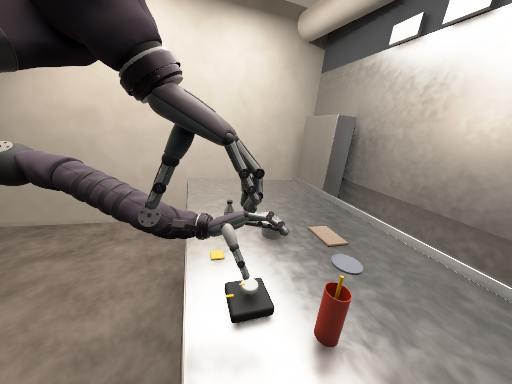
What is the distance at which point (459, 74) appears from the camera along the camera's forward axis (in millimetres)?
1364

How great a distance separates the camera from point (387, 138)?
1860mm

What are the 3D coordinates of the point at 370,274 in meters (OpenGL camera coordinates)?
(0.437, -0.315, -0.757)

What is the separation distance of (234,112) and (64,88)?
1.81m

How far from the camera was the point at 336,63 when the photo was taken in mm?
2507

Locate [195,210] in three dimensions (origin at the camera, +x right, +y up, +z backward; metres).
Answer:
(-0.351, -0.107, -1.151)

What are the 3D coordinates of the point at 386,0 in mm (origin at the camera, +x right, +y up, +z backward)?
(1145, 1681, -1741)

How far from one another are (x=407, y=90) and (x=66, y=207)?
3827 mm

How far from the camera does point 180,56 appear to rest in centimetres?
229.0

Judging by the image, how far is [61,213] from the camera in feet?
7.96

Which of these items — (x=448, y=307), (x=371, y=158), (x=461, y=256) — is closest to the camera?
(x=448, y=307)

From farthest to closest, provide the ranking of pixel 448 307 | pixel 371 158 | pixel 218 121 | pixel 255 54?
pixel 255 54, pixel 371 158, pixel 448 307, pixel 218 121

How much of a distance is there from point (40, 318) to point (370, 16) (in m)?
3.81

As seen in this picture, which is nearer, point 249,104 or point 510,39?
point 510,39

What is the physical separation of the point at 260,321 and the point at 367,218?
1001 millimetres

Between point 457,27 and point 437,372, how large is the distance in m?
2.06

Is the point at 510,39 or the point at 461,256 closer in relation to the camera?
the point at 510,39

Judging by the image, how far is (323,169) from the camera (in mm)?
2312

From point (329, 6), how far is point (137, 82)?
2.81m

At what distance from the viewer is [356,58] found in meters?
2.21

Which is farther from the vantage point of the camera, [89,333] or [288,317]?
[89,333]

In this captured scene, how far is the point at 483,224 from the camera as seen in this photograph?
1.25 metres

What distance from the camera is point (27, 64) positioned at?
18.9 centimetres
